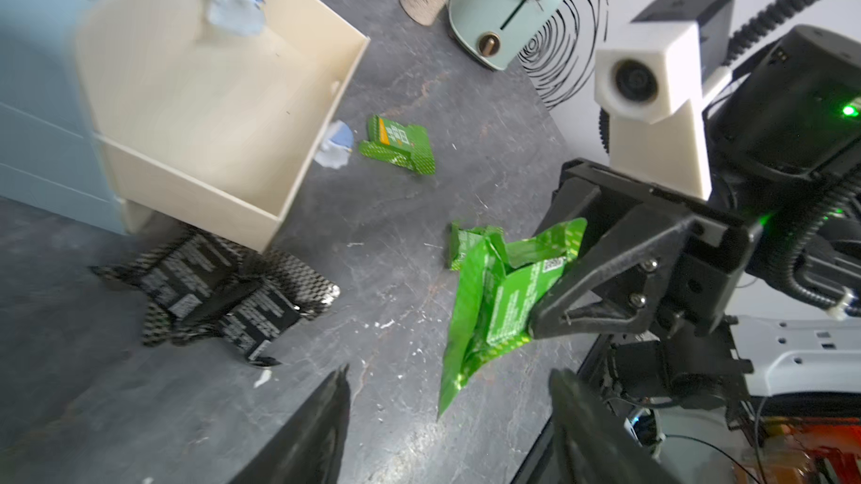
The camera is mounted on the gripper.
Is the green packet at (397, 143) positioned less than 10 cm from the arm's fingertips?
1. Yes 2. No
2
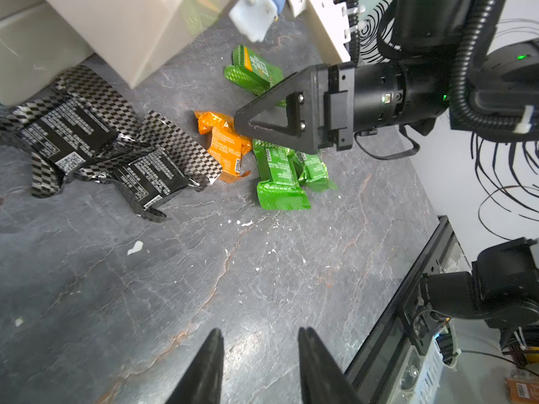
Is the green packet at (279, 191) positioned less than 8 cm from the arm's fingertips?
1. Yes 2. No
2
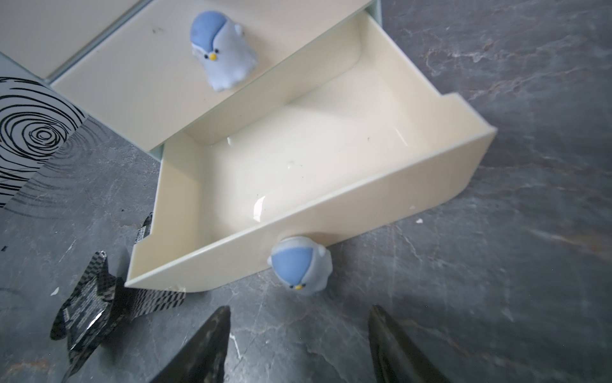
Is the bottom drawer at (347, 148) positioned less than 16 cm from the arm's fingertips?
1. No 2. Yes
2
